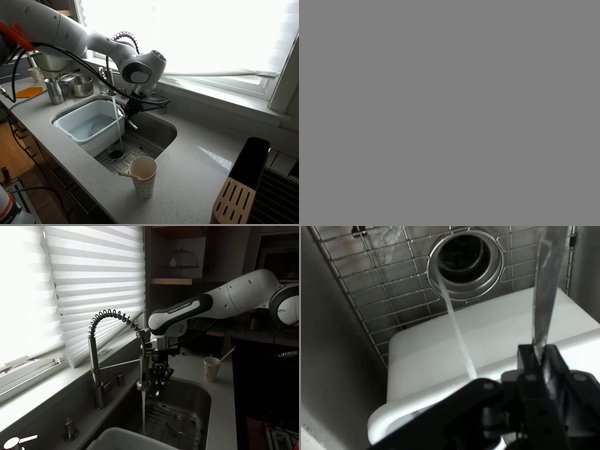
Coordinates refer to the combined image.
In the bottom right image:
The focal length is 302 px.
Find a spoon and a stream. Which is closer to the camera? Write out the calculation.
Spoon: pixel (549, 271), depth ≈ 14.1 cm
Stream: pixel (458, 332), depth ≈ 43.3 cm
Comparison: 14.1 < 43.3
Closer: spoon
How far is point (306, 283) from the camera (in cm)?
34.6
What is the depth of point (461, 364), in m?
0.38
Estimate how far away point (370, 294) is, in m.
0.44
